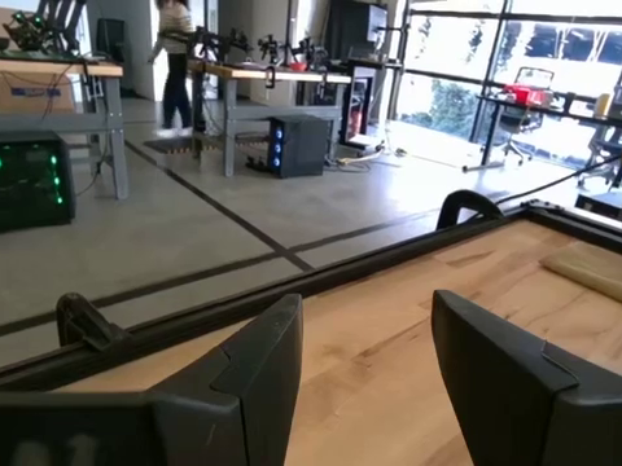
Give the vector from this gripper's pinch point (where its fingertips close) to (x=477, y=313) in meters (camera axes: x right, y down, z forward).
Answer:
(0.021, -0.003, -0.021)

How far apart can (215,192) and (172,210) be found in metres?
0.423

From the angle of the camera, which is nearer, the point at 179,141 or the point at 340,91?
the point at 340,91

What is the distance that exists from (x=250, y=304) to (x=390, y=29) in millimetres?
3954

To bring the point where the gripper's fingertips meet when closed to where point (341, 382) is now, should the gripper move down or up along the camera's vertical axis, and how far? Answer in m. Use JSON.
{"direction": "down", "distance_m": 0.099}

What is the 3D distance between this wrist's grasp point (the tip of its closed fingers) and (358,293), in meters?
0.358

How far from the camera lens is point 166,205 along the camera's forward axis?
2.692 metres

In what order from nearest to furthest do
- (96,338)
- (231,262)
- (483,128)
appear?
(96,338)
(231,262)
(483,128)

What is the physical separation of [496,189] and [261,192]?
1904 mm

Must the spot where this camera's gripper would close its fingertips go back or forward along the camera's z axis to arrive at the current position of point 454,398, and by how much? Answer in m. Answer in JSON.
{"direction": "back", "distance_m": 0.019}

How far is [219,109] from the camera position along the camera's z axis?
3449mm

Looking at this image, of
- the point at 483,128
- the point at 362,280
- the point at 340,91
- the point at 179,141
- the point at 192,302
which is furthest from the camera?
the point at 483,128

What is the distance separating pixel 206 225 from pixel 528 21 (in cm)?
368.0

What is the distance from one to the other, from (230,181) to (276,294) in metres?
2.881

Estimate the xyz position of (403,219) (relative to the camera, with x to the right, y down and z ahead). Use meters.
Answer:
(0.634, -0.092, 2.847)

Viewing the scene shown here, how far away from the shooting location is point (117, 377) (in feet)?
1.040

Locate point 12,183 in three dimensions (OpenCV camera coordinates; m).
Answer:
(-1.526, -0.255, 2.188)

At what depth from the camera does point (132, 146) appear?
12.467 feet

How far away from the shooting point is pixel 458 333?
0.286 feet

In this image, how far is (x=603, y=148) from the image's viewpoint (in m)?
3.521

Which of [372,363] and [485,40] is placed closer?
[372,363]

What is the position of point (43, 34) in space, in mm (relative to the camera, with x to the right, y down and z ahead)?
(-1382, -1028, 2213)

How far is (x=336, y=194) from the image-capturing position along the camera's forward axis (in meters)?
3.160

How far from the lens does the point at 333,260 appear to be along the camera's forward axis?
7.261 feet

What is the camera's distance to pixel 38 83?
8.068 feet

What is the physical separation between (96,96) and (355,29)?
90.41 inches

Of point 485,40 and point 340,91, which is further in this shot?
point 485,40
